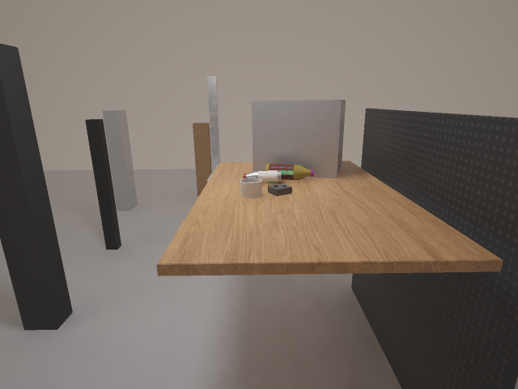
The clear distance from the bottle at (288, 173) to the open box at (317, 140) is 30 mm.
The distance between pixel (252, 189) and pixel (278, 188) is 101 mm.
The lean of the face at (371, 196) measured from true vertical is 90 deg.
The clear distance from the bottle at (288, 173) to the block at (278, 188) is 139 mm.
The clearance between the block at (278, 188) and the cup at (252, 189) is 33 mm.
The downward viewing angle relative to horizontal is 16 deg.
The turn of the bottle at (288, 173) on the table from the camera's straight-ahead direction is 76 deg.
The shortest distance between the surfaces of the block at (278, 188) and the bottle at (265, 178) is 87 mm.
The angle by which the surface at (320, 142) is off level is 90 deg.
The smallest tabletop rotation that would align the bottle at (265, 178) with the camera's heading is 89 deg.
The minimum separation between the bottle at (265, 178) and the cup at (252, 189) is 117 mm.
